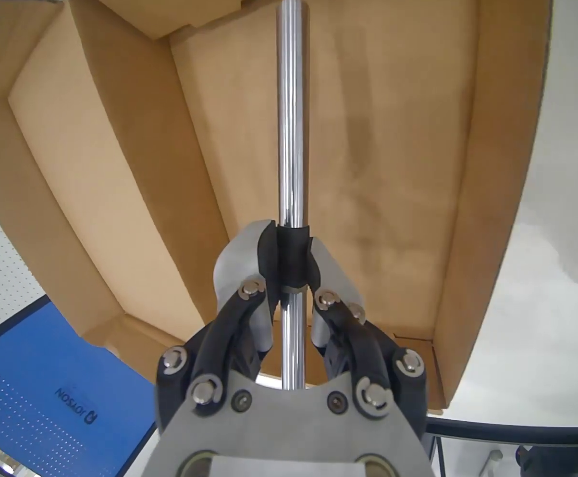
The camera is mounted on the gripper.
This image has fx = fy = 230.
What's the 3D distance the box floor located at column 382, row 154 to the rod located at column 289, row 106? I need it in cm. 8.3 cm.
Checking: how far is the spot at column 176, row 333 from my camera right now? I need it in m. 0.249 m.
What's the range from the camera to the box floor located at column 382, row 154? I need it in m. 0.163 m.
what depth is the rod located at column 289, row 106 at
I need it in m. 0.111 m.
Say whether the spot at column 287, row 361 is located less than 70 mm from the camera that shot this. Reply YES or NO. NO.
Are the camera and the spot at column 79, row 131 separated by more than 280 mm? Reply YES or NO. NO.
